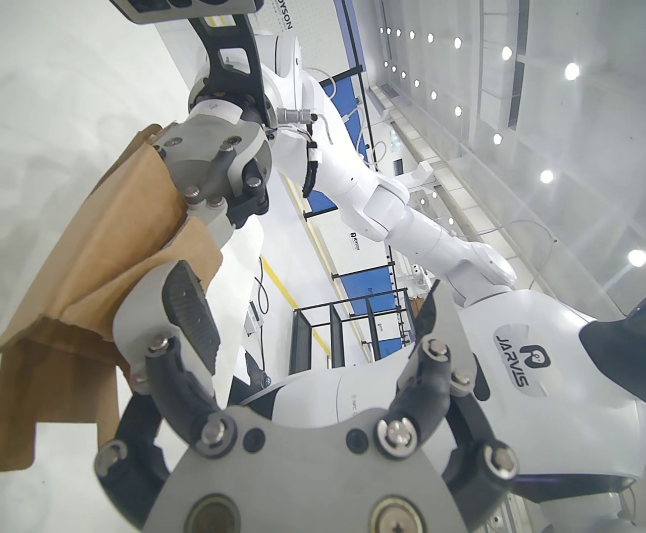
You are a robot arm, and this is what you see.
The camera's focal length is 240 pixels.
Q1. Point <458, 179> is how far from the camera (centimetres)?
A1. 525.3 cm.

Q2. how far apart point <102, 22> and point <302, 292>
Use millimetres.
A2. 2503 mm.

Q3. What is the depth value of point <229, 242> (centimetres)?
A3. 53.9 cm.

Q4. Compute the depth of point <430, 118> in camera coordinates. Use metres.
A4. 5.678 m.

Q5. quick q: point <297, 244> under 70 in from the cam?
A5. No.

